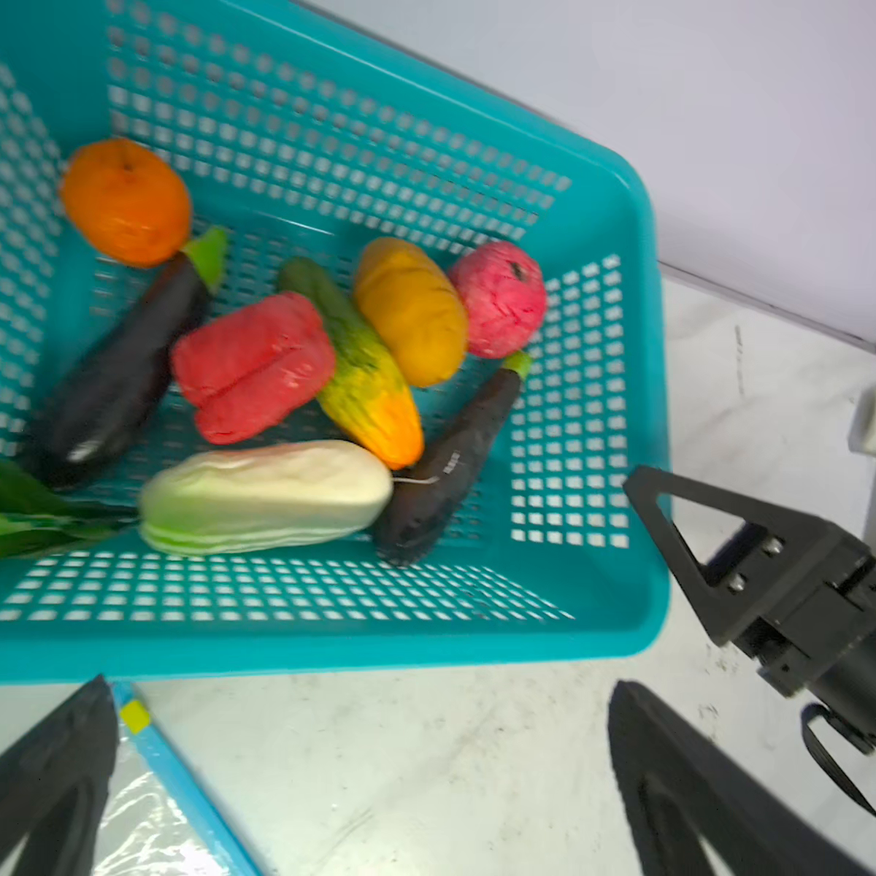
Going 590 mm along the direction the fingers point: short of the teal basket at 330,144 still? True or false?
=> false
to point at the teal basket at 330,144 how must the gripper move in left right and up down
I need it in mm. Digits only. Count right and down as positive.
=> [-17, -98]
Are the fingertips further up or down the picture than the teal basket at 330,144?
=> down
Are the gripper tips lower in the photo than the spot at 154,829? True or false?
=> false
